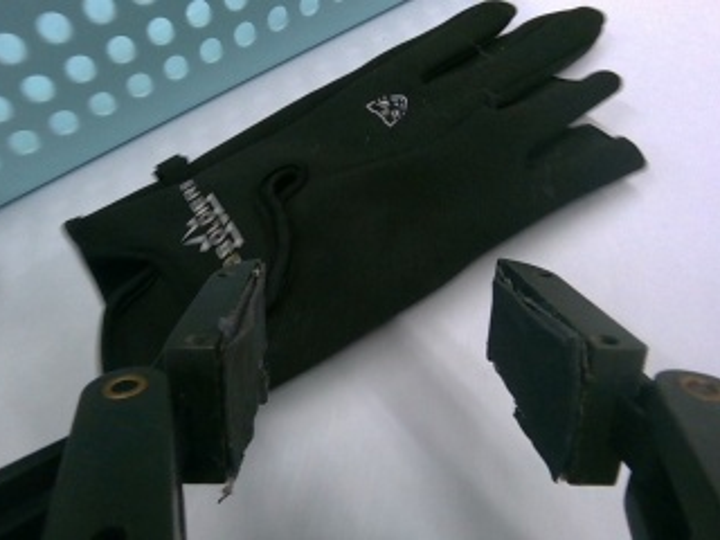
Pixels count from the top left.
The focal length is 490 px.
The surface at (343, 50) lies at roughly 21.3 centimetres from the camera.
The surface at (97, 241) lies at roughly 14.9 centimetres from the camera.
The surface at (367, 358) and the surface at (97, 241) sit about 9.2 centimetres from each other.
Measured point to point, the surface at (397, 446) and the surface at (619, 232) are 10.1 centimetres apart.
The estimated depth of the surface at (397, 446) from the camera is 13.4 centimetres.
